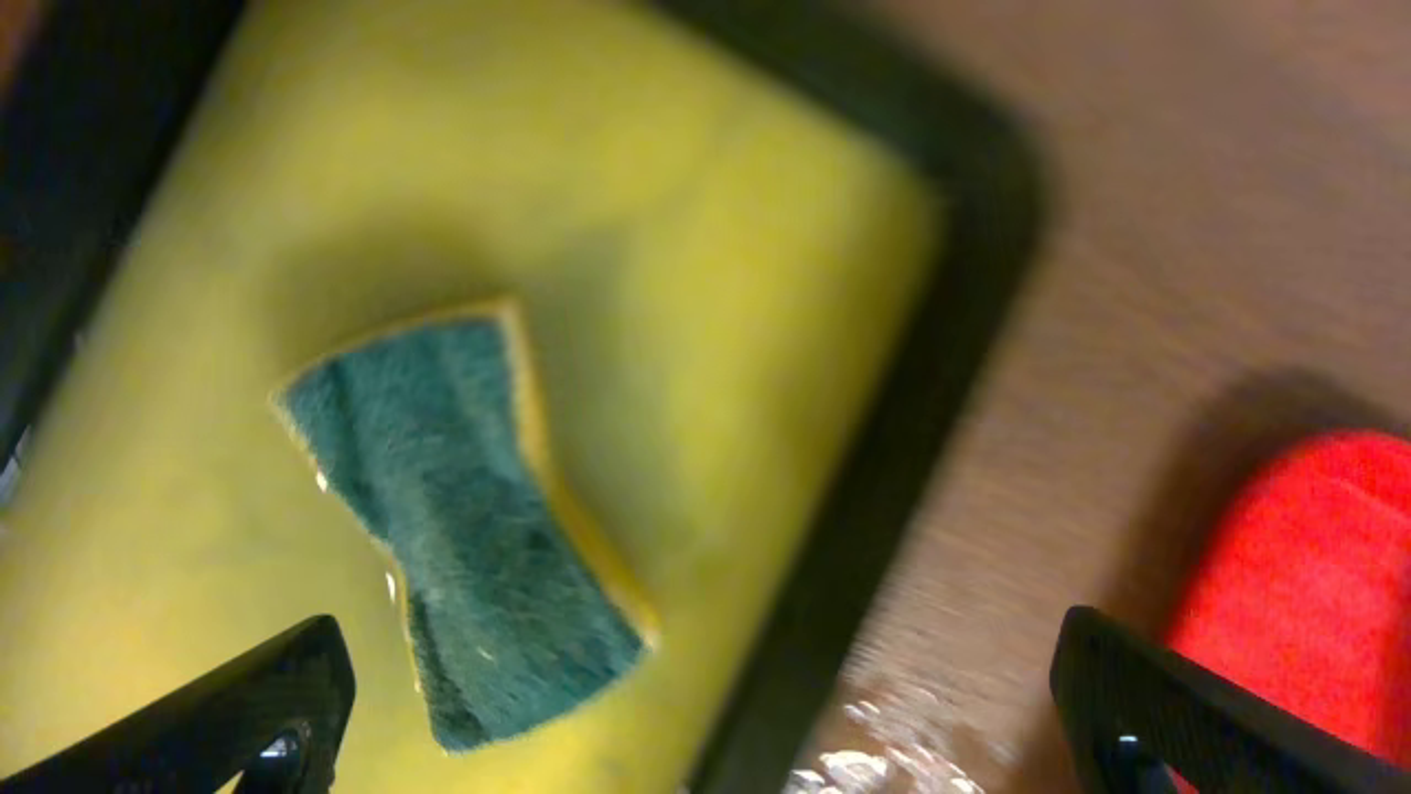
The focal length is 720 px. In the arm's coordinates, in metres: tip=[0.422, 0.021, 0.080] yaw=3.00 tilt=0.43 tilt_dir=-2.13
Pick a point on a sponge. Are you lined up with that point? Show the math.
Sponge: pixel (413, 415)
Going straight down, the gripper lands at: (639, 508)
Offset right in the picture ≈ -0.049 m
Offset up in the picture ≈ 0.027 m
Picture right, in the arm's axes = (cos(yaw), sin(yaw)) = (cos(3.00), sin(3.00)) = (-0.990, 0.141)
Picture up, in the arm's axes = (-sin(yaw), cos(yaw)) = (-0.141, -0.990)
Move = offset right × picture right + offset up × picture up = -0.049 × (-0.990, 0.141) + 0.027 × (-0.141, -0.990) = (0.045, -0.034) m
New position = tip + move = (0.422, 0.021) + (0.045, -0.034) = (0.467, -0.013) m
Distance to move = √(0.045² + (-0.034)²) = 0.056 m
Lined up (within 0.02 m)? 0.056 ≥ 0.02, so no
